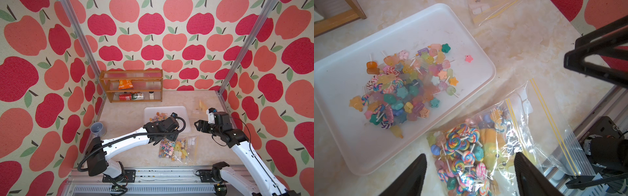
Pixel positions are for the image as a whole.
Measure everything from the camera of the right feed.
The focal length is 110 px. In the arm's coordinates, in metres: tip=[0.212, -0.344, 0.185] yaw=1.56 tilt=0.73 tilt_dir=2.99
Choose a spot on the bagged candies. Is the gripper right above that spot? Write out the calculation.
Bagged candies: pixel (460, 144)
Going straight down, the gripper lands at: (461, 140)
Offset right in the picture ≈ -0.002 m
Offset up in the picture ≈ -0.006 m
Picture right, in the arm's axes = (cos(yaw), sin(yaw)) = (cos(1.56), sin(1.56)) = (0.011, 1.000)
Picture up, in the arm's axes = (-sin(yaw), cos(yaw)) = (-1.000, 0.011)
Move = offset right × picture right + offset up × picture up = -0.002 × (0.011, 1.000) + (-0.006) × (-1.000, 0.011) = (0.006, -0.002) m
Goal = tip + move = (0.212, -0.344) + (0.006, -0.002) = (0.218, -0.346) m
Length of the move = √(0.006² + (-0.002)²) = 0.006 m
Lined up (within 0.02 m)? 0.006 < 0.02, so yes
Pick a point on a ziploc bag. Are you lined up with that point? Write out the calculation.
Ziploc bag: pixel (500, 135)
Going straight down, the gripper lands at: (461, 140)
Offset right in the picture ≈ 0.078 m
Offset up in the picture ≈ 0.009 m
Picture right, in the arm's axes = (cos(yaw), sin(yaw)) = (cos(1.56), sin(1.56)) = (0.011, 1.000)
Picture up, in the arm's axes = (-sin(yaw), cos(yaw)) = (-1.000, 0.011)
Move = offset right × picture right + offset up × picture up = 0.078 × (0.011, 1.000) + 0.009 × (-1.000, 0.011) = (-0.008, 0.078) m
Goal = tip + move = (0.212, -0.344) + (-0.008, 0.078) = (0.204, -0.266) m
Length of the move = √((-0.008)² + 0.078²) = 0.078 m
Lined up (within 0.02 m)? 0.078 ≥ 0.02, so no
